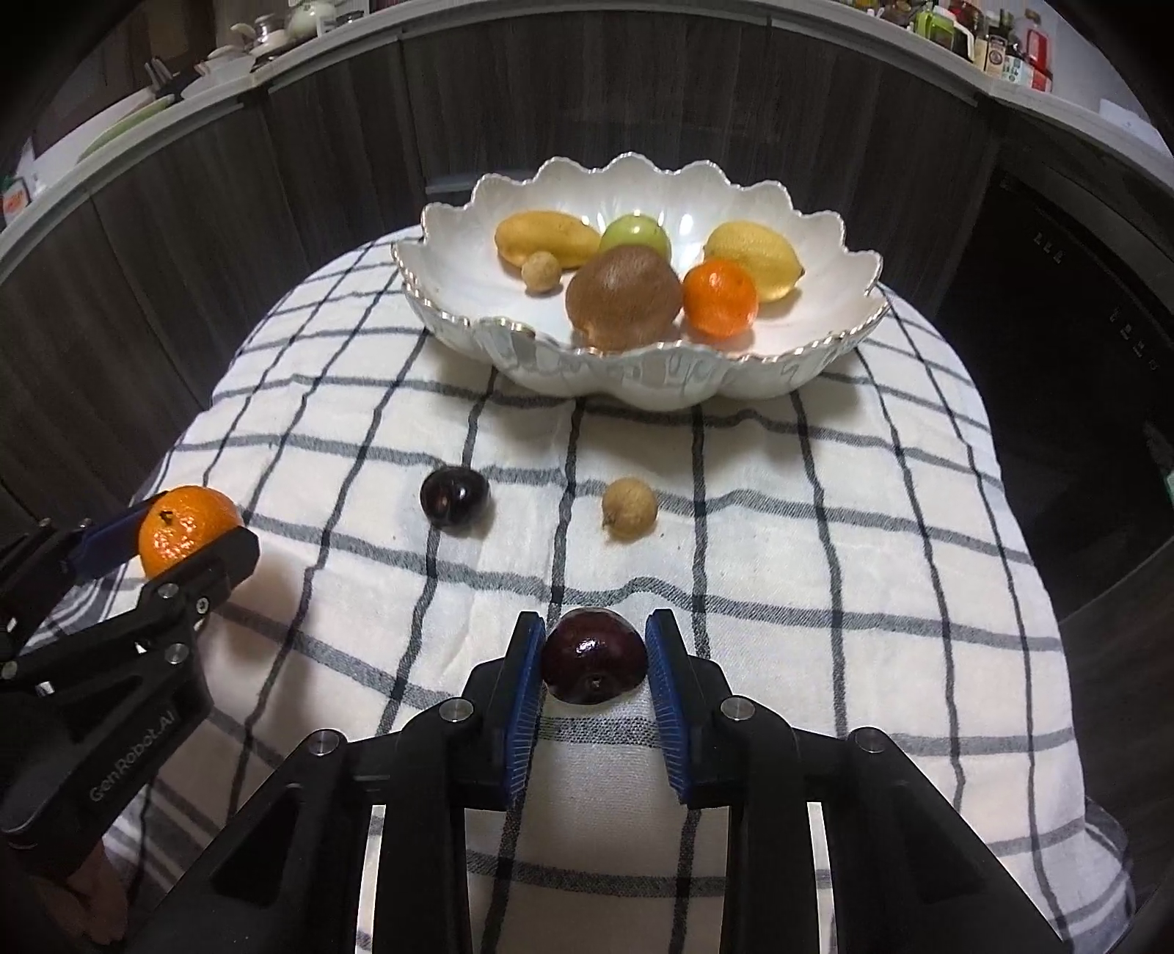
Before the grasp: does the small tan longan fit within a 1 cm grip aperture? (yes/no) No
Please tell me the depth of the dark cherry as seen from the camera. 11 cm
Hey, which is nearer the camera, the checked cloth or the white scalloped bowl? The white scalloped bowl
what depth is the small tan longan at 17 cm
